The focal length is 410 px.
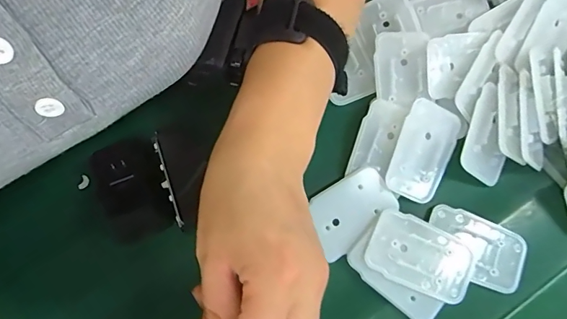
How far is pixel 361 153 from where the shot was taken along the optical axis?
303 millimetres

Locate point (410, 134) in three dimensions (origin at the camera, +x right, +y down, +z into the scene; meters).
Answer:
(0.091, -0.018, 0.298)

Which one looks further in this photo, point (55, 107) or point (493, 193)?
point (493, 193)

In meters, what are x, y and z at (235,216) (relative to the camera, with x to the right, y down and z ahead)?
(-0.022, 0.026, 0.189)

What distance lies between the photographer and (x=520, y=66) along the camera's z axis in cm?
30.2

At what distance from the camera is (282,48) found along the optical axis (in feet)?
0.756

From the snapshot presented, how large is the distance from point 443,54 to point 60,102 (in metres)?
0.252

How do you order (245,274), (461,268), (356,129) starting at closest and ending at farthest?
1. (245,274)
2. (461,268)
3. (356,129)

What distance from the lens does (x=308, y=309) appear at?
0.609ft

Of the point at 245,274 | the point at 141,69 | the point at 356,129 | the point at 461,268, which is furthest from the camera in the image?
the point at 356,129

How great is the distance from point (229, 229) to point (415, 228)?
149mm

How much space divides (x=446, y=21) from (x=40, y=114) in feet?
0.947

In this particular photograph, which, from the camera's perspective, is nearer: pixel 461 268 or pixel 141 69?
pixel 141 69

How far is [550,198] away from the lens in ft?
0.992

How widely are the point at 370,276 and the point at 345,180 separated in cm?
6.8

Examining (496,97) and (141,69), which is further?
(496,97)

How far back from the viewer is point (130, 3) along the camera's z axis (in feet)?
0.589

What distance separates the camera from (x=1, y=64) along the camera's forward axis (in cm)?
16.4

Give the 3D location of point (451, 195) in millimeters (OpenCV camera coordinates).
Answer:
(122, 26, 301)

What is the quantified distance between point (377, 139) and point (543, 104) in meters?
0.115

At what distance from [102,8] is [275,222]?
118 mm

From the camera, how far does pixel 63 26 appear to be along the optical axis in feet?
0.563

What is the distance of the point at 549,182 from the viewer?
304 millimetres
